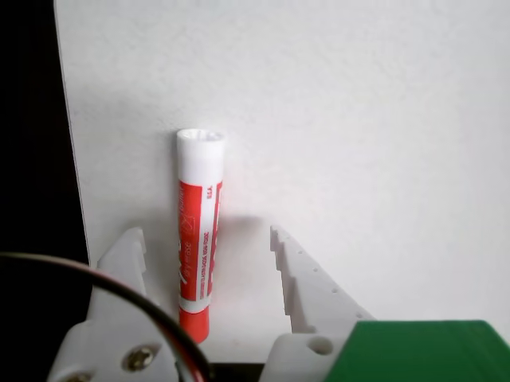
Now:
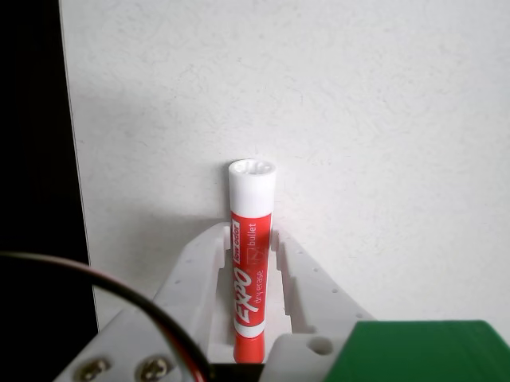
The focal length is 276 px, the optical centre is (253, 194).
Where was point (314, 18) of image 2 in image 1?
out of view
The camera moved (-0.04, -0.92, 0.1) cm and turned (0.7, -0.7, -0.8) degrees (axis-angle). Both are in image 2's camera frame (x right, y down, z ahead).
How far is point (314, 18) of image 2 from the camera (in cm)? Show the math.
In image 1: out of view, so can't triangulate
Depth by eye ≈ 11.3 cm
